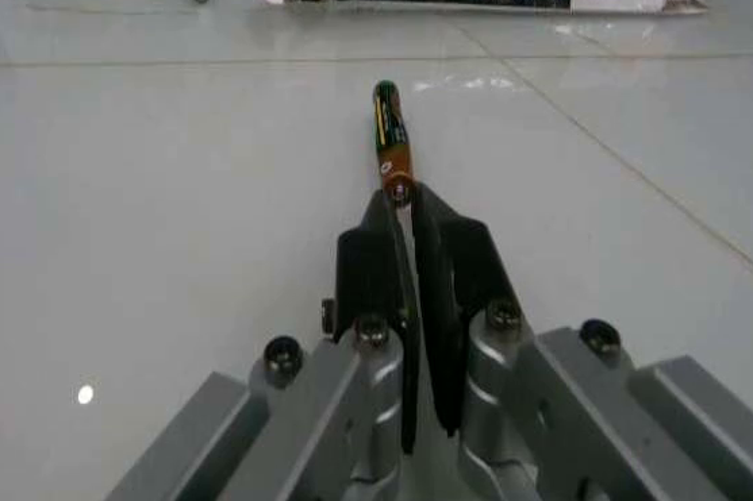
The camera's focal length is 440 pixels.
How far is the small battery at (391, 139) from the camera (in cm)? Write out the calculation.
Physical size ≈ 4.4 cm
Endpoints: (383, 81), (401, 205)
Size in the image = √((401 - 383)² + (205 - 81)²) = 125 px
Distance from the camera = focal length · physical size / size in the image = 440 · 4.4 / 125 = 15.5 cm
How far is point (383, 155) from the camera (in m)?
0.144
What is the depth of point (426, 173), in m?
0.149
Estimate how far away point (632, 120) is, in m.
0.159
